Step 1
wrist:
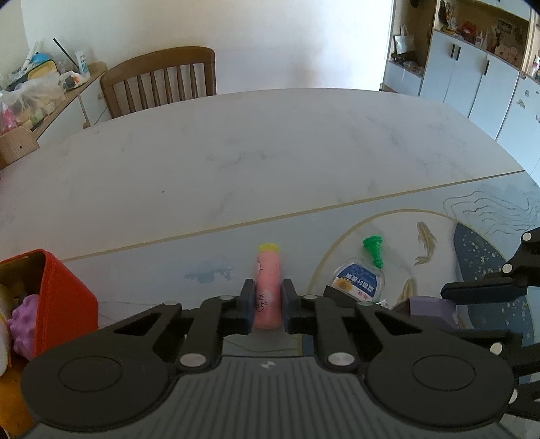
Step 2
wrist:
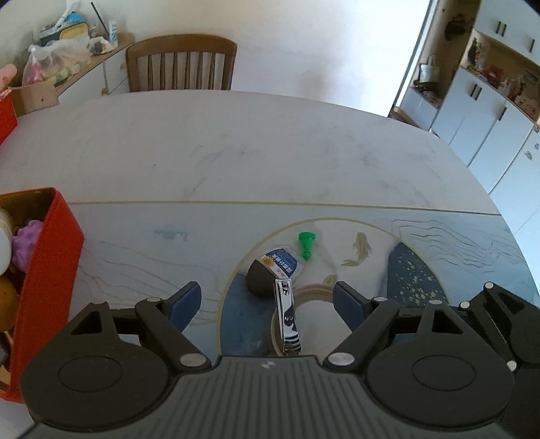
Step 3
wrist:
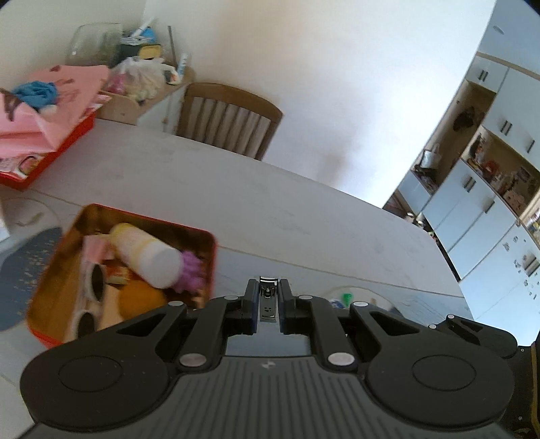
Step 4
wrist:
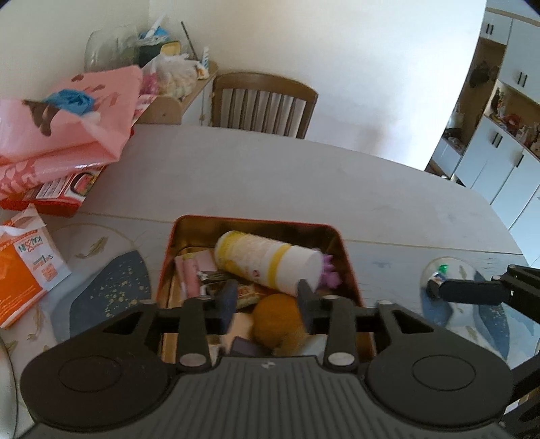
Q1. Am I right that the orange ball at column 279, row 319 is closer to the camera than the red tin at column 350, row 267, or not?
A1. yes

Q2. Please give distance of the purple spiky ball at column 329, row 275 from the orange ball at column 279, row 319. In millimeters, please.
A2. 81 mm

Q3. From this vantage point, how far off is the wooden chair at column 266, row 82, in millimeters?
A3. 963 mm

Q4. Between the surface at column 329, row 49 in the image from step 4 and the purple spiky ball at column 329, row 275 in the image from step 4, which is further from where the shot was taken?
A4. the surface at column 329, row 49 in the image from step 4

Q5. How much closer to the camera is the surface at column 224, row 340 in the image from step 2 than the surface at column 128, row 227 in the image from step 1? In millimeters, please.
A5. 35 mm

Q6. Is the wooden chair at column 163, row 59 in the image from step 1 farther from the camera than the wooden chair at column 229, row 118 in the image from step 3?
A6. no

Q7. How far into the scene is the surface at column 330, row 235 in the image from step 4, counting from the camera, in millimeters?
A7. 286 mm

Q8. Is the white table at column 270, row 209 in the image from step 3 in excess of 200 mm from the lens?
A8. yes

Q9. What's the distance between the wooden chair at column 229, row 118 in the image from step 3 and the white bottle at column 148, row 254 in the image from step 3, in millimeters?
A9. 1021 mm

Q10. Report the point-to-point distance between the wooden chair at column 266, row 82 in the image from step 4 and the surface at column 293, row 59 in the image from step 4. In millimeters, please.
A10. 175 mm

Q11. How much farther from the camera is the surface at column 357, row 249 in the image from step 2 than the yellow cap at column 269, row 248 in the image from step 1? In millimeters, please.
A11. 76 mm

